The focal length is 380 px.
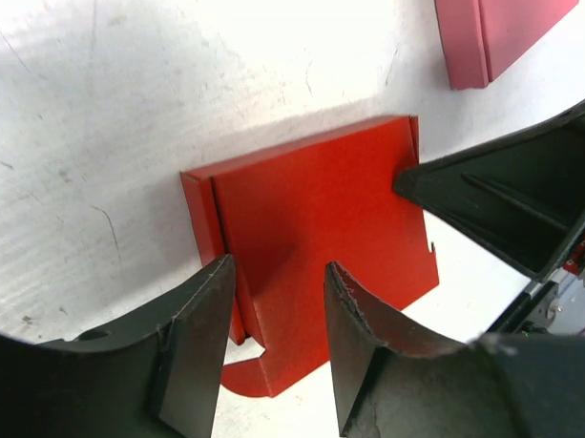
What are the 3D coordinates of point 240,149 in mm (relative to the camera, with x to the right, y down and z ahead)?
(-25, -33, 177)

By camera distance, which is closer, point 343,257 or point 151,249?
point 151,249

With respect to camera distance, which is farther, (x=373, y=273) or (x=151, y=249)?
(x=373, y=273)

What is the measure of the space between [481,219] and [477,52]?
0.12 m

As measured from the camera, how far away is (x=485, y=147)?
0.526 feet

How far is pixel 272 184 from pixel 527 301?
1.367 feet

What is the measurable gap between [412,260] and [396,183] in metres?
0.05

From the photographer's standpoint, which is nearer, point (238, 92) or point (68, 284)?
point (68, 284)

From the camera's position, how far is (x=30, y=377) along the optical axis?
0.131 ft

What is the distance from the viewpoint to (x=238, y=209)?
0.15 meters

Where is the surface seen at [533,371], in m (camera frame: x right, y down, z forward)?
(0.020, 0.013, 0.031)

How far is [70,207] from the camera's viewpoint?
141 millimetres

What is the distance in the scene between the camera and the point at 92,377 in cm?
4.8

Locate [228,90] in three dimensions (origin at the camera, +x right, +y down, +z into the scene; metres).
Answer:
(-0.028, -0.057, 0.167)

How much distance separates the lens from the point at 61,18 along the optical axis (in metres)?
0.13

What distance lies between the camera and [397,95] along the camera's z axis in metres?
0.23

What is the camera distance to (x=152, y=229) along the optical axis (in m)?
0.16

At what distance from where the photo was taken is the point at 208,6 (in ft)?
0.50

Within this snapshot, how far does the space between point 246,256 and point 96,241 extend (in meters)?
0.06

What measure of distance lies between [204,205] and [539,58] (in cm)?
32.4

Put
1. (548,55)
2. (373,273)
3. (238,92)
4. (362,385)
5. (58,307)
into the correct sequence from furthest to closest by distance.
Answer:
(548,55) > (373,273) > (238,92) > (58,307) > (362,385)

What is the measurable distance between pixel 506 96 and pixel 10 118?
12.92 inches

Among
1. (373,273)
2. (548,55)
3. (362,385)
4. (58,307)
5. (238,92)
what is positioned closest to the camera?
(362,385)
